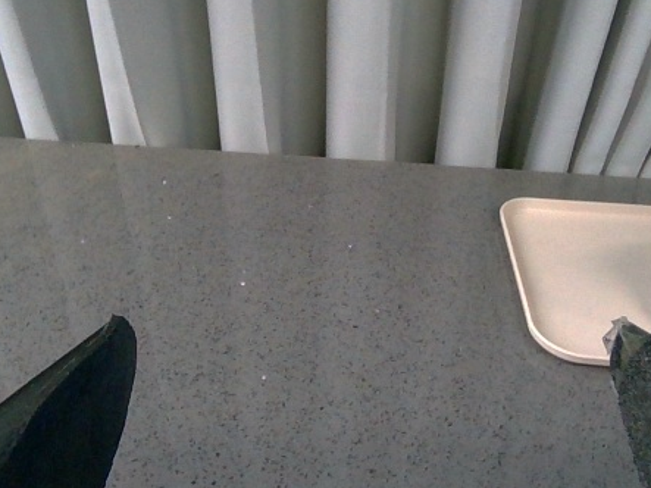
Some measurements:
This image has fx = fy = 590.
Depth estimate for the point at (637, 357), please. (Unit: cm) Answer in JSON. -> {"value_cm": 9.3}
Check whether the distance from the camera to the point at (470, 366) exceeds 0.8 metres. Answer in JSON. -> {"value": false}
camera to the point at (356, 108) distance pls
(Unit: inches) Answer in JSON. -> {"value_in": 26.0}
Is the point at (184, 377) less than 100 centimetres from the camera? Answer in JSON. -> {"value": true}
